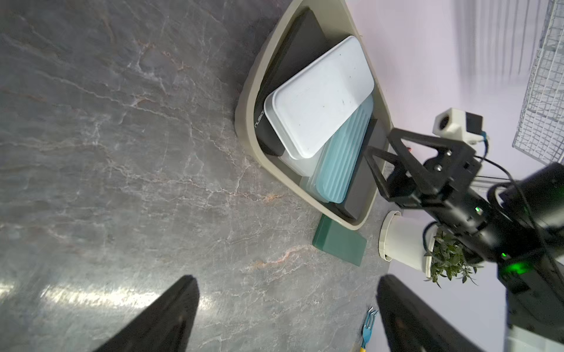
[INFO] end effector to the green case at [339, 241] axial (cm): 25.1
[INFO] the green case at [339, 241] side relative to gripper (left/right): right
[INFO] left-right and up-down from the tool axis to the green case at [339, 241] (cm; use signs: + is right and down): [11.8, 22.1]
